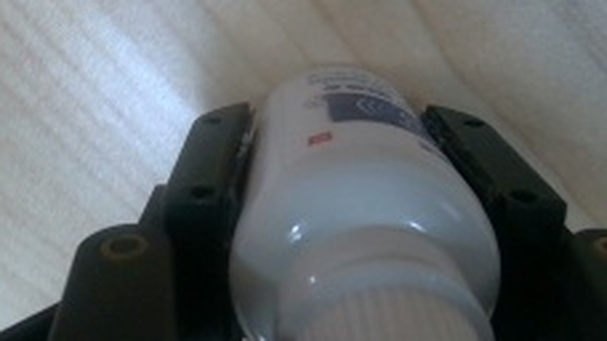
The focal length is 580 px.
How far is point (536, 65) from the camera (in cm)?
10.6
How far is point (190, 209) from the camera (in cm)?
7.4
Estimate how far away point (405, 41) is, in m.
0.106
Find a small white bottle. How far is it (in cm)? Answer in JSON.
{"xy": [363, 265], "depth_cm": 6.1}
